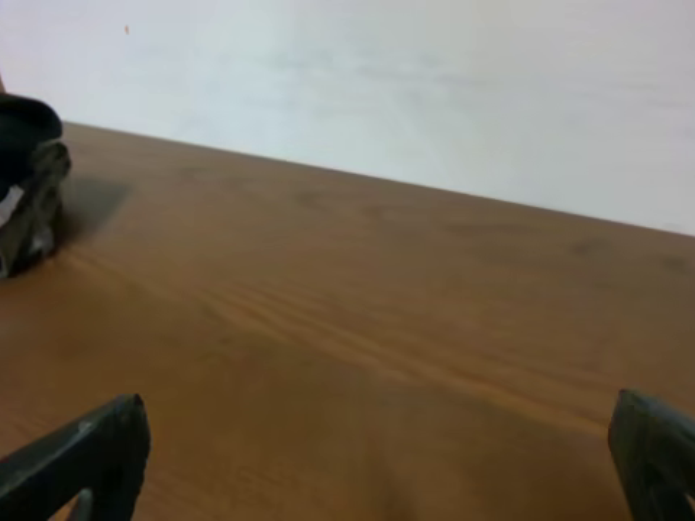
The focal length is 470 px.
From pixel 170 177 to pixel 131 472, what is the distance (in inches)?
24.06

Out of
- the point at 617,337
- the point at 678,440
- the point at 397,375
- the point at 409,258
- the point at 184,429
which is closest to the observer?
the point at 678,440

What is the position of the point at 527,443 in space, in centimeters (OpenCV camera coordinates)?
(11.1, 11.3, 28.3)

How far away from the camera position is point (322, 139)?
2.172 feet

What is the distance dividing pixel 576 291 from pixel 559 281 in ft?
0.064

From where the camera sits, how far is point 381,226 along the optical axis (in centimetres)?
52.9

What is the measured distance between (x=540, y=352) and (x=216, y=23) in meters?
0.593

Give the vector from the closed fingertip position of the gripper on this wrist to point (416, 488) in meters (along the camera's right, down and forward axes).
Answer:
(0.033, 0.092, 0.164)

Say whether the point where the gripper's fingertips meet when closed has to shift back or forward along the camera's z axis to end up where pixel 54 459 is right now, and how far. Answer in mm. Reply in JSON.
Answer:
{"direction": "back", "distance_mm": 23}

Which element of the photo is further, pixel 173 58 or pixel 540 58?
pixel 173 58

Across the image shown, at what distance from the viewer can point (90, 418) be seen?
8.2 centimetres

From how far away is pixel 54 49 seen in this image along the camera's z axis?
2.653 feet

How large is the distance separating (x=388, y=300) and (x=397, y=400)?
113 mm

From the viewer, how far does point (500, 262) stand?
0.463m

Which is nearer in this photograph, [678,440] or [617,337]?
[678,440]

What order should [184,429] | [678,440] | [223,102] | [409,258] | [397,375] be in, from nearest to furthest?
1. [678,440]
2. [184,429]
3. [397,375]
4. [409,258]
5. [223,102]

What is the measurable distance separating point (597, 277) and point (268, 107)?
486 mm

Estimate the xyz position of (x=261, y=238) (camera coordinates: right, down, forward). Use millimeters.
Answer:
(-90, -24, 506)

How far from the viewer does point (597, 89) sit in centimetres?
48.5

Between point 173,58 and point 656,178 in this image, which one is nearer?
point 656,178

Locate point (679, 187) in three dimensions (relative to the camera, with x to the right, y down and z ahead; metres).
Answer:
(0.367, -0.081, 0.493)

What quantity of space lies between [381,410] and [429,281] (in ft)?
0.525

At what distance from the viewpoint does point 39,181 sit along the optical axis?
509 millimetres

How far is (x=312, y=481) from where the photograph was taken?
0.264m

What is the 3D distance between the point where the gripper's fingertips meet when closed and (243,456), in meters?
0.211

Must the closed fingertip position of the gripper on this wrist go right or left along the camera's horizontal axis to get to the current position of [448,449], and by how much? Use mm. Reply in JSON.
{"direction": "right", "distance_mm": 56}

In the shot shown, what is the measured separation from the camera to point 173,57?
0.708 metres
